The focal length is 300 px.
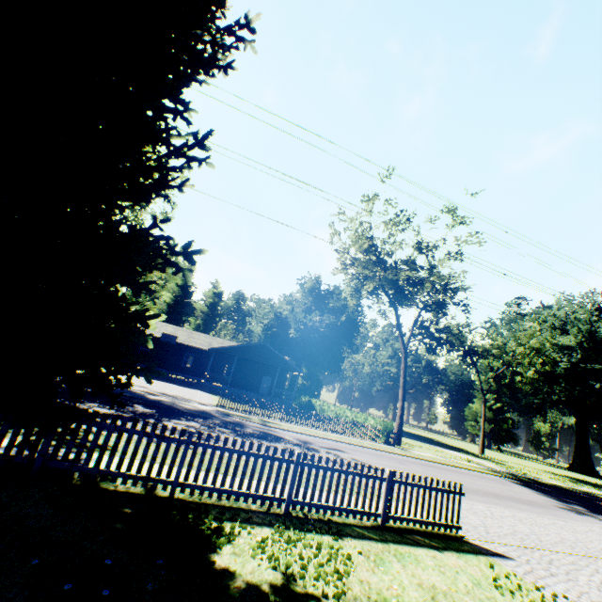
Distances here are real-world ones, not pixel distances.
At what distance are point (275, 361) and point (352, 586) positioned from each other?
30253 mm

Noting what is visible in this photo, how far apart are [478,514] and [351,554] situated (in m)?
7.59

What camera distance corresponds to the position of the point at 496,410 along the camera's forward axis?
68.2 m

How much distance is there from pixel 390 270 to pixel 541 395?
62.3m

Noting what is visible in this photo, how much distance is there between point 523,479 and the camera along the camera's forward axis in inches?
966

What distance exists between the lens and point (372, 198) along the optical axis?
1078 inches

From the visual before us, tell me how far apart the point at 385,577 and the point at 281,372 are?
34.9 metres

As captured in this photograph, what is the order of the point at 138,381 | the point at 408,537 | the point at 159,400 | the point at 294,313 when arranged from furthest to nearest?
the point at 294,313 > the point at 138,381 > the point at 159,400 > the point at 408,537

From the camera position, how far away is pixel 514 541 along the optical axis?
345 inches

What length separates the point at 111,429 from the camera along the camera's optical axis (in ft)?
20.0

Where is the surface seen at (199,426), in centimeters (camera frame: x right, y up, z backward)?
(-459, -570, -1366)

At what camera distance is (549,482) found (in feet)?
91.1

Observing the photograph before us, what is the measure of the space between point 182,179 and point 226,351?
1789 centimetres

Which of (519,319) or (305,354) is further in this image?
(519,319)

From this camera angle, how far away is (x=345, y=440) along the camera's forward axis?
20.7m

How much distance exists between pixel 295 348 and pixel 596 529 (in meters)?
42.1

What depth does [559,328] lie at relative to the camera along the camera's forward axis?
58.8 metres

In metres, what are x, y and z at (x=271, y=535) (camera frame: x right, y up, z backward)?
(-0.54, -4.29, -5.50)

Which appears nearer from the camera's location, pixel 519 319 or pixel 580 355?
pixel 580 355

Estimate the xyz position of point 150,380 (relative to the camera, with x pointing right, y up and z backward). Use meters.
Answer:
(-2.68, -1.42, -5.39)

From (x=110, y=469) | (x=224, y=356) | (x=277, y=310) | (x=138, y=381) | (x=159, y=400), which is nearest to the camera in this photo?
(x=110, y=469)

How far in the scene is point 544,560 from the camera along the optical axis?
788cm

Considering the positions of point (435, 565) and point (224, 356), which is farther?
point (224, 356)
